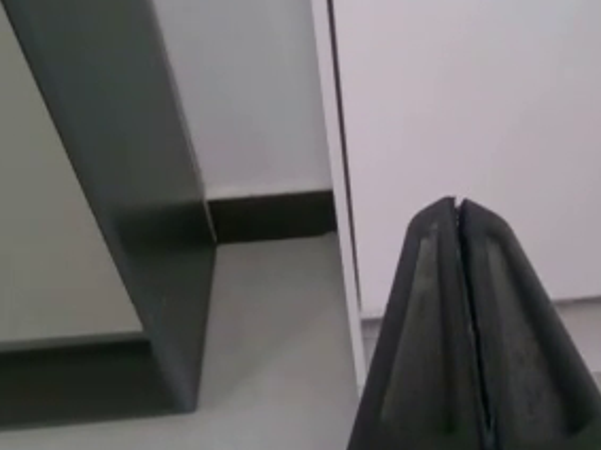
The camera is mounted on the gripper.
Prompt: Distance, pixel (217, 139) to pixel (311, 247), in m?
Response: 0.127

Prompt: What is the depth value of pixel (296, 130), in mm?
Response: 567

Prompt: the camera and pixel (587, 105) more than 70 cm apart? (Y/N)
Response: N

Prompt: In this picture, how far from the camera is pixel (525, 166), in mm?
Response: 351

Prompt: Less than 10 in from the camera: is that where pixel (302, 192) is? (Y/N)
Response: N

